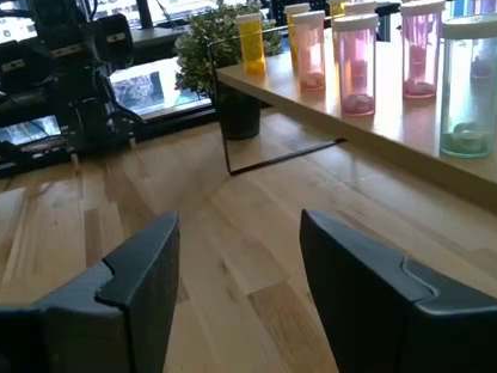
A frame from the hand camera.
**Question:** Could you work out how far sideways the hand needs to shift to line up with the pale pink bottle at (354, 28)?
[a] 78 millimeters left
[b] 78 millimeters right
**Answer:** [b]

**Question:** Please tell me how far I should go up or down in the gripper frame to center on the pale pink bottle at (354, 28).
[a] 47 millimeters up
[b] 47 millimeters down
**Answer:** [a]

